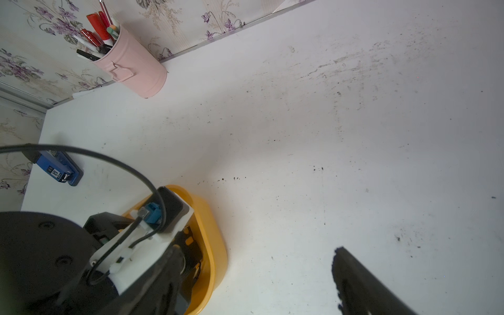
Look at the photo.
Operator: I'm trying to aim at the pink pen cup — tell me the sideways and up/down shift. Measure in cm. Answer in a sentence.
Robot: To point right at the pink pen cup, I need to shift 25.5 centimetres left and 7.9 centimetres up.
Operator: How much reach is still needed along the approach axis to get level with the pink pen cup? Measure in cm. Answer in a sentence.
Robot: Counting only the direction the gripper points, the pink pen cup is ahead of the jaw tips by 33.9 centimetres.
